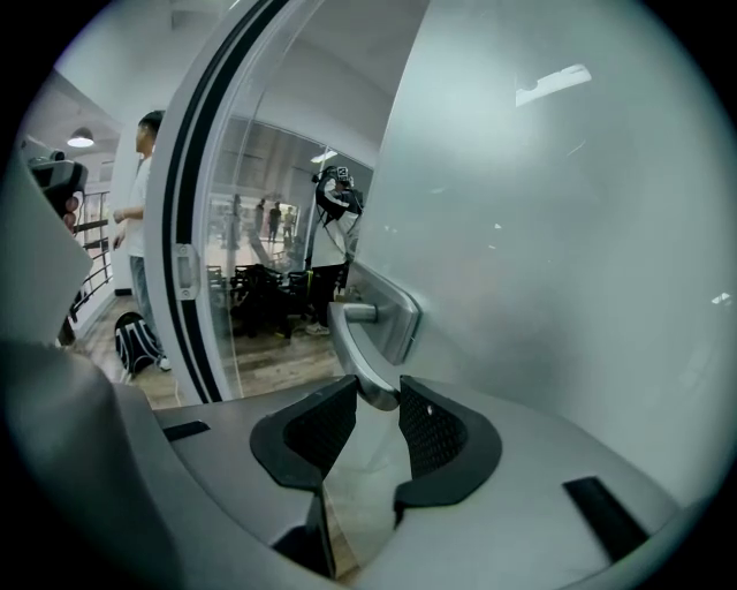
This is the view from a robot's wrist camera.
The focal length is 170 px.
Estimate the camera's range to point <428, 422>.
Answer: Close to 69 millimeters.
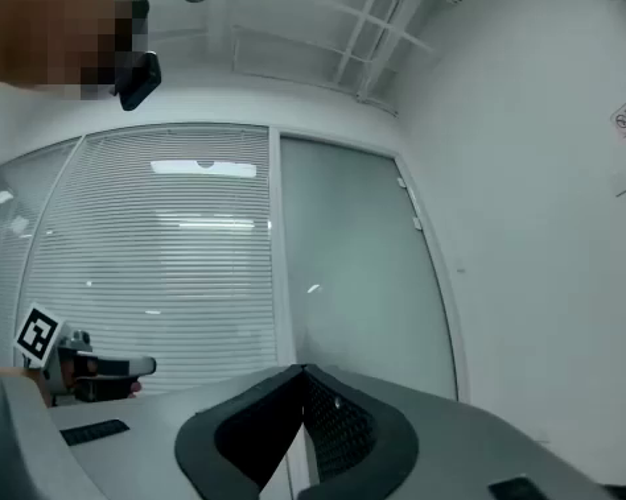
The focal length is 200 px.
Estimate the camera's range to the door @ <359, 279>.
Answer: Close to 900 millimeters.
